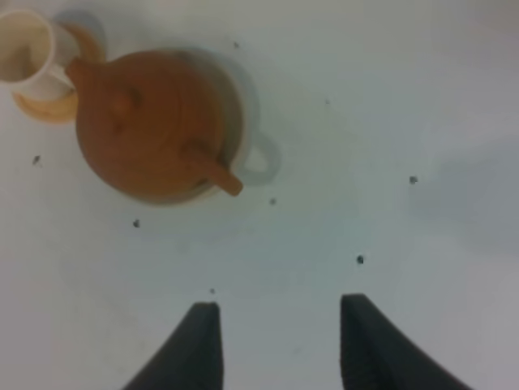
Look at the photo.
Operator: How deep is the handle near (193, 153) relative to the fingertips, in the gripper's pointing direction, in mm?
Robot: Approximately 169 mm.
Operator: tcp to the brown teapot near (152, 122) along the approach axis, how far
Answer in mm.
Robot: Approximately 172 mm.
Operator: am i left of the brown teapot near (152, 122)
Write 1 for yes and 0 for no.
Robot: 0
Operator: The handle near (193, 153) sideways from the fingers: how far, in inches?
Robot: Left by 1.4 in.
